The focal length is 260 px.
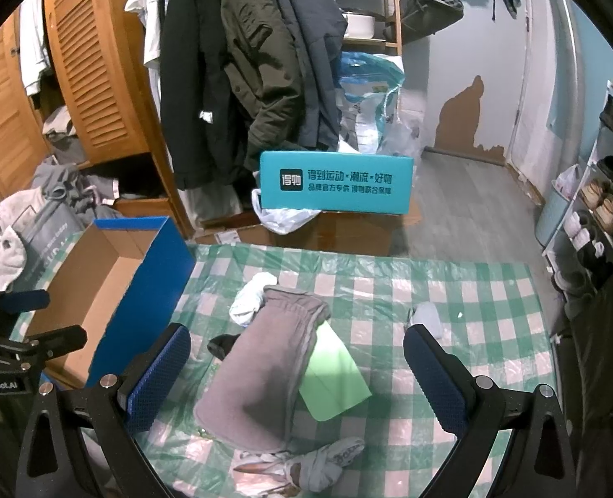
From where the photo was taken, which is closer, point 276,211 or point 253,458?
point 253,458

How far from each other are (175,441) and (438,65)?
5.838 ft

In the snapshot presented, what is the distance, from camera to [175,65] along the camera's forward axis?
0.463m

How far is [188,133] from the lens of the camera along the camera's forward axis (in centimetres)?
57.1

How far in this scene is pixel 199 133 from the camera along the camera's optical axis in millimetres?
587

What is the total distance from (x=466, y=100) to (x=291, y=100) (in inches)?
53.52

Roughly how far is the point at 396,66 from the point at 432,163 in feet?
3.809

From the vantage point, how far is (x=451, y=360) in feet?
0.243

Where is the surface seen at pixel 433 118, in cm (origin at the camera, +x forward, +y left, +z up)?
(132.4, -79.6, 81.2)

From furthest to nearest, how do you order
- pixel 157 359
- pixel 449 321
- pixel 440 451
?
pixel 449 321 > pixel 440 451 > pixel 157 359

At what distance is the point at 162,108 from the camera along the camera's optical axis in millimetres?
543

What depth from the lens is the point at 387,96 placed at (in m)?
0.446

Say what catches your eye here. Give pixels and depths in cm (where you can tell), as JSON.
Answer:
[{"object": "folded grey garment", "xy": [267, 360], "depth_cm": 25.7}, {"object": "knotted patterned cloth", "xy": [311, 465], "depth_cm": 18.8}, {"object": "light green cloth", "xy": [333, 386], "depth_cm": 29.3}, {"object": "wooden louvred wardrobe", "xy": [94, 67]}, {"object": "dark sock", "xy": [221, 346], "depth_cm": 29.3}, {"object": "green checked tablecloth", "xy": [454, 276], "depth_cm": 37.0}]

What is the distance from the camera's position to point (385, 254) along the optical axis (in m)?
0.741

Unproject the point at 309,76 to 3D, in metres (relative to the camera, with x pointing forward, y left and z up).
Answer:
(0.471, -0.009, 0.372)

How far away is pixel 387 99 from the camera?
1.486 ft

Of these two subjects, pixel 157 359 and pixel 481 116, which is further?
pixel 481 116

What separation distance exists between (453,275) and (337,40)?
0.517 m
